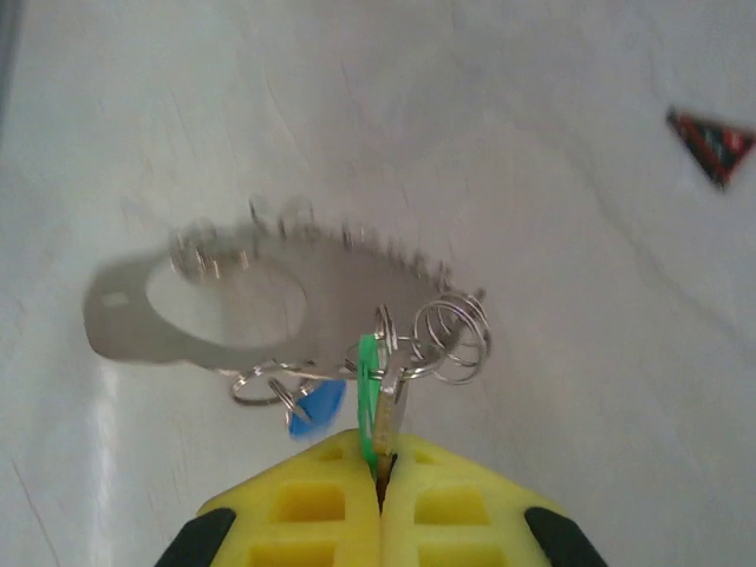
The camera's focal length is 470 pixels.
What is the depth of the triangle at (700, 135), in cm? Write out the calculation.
True size ≈ 5.7 cm
Edge pixels: (667, 113), (740, 162)
Apparent size = √((740 − 667)² + (162 − 113)²) = 88 px
Distance = focal length × true size ÷ apparent size = 470 × 5.7 ÷ 88 = 30.4 cm
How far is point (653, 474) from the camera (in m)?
0.217
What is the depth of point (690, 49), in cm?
36.8
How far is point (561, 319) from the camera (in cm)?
24.9
